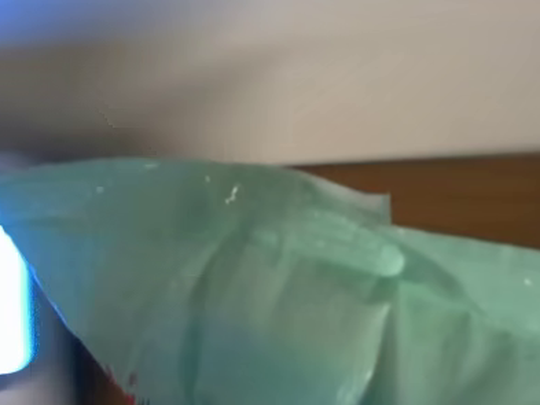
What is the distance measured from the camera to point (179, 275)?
0.671 feet

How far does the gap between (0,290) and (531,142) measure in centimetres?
27.1

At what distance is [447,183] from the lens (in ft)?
0.813

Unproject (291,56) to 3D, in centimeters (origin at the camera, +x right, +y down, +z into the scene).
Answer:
(1.0, -6.4, 19.7)

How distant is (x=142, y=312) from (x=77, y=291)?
29 millimetres

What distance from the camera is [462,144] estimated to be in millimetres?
248

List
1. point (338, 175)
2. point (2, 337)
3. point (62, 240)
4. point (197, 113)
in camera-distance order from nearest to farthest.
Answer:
point (2, 337) < point (62, 240) < point (197, 113) < point (338, 175)

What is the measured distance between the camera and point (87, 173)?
8.60 inches

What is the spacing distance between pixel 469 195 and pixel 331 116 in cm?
9.0

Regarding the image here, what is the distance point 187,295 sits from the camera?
19.8 centimetres

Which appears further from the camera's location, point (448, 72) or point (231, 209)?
point (231, 209)

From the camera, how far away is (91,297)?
0.191m

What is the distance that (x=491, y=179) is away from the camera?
246 mm

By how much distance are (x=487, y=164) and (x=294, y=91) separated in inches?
4.80

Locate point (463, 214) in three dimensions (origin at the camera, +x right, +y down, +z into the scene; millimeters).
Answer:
(107, 7, 240)

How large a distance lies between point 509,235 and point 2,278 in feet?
0.788

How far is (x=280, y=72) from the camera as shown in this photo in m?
0.204

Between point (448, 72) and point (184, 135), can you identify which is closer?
point (448, 72)

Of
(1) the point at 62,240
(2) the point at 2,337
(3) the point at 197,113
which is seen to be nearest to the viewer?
(2) the point at 2,337

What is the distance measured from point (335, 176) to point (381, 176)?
0.026 meters

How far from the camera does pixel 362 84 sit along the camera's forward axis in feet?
0.683

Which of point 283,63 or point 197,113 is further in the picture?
point 197,113

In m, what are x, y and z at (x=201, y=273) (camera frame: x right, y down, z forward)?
(-0.032, 0.033, 0.208)
